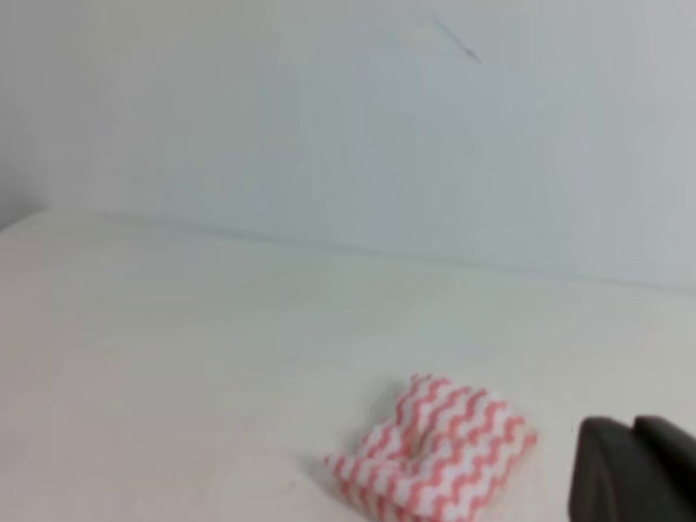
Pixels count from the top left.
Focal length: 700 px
### Where in the image can you see the rag? Not visible? Then just say 'unknown'.
[433, 467]

### From the viewpoint of this shot, is the surface at [454, 130] under 90 cm away? Write 1 for yes and 0 for no.
1

